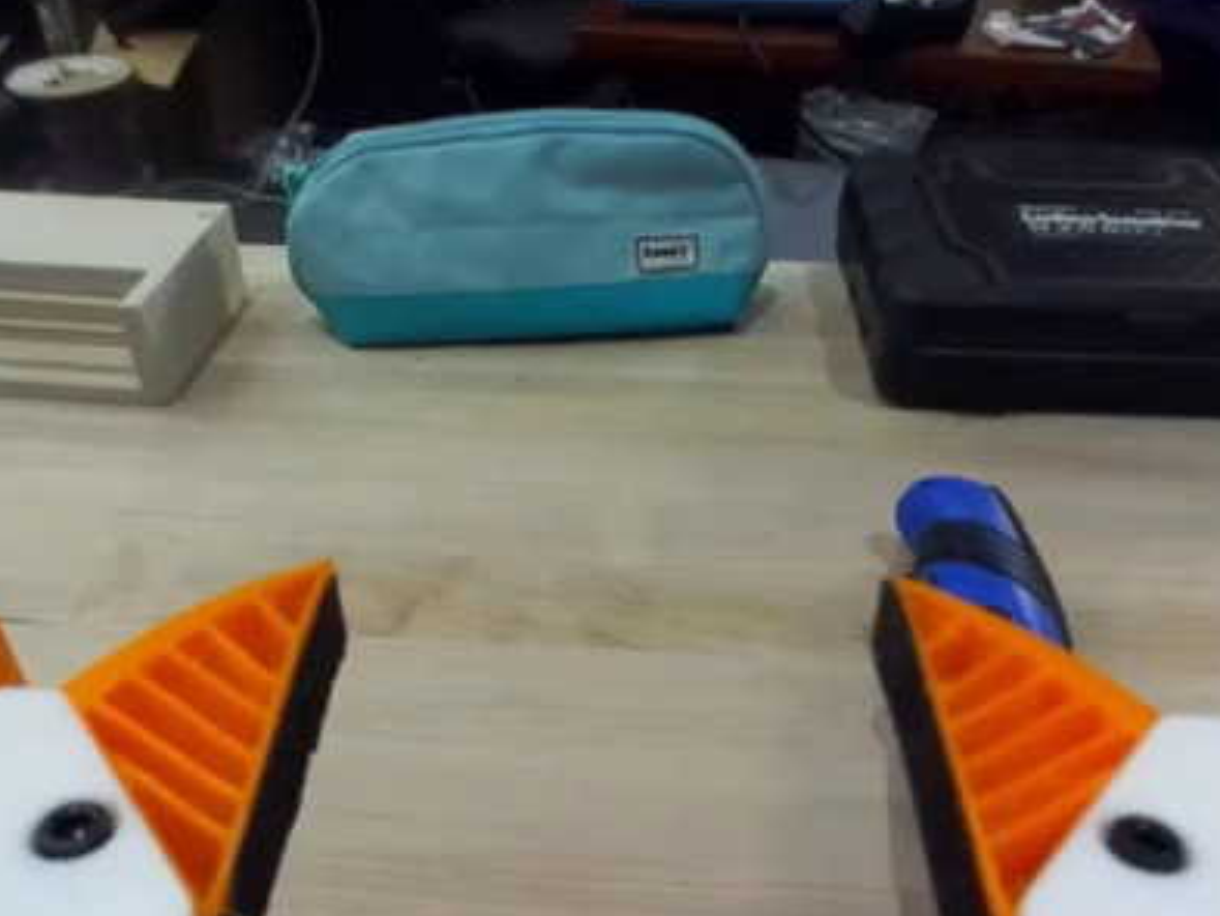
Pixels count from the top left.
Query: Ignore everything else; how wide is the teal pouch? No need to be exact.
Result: About 0.11 m.
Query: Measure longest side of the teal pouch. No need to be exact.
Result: About 0.24 m.
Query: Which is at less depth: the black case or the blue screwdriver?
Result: The blue screwdriver.
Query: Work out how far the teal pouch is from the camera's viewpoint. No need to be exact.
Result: About 0.55 m.
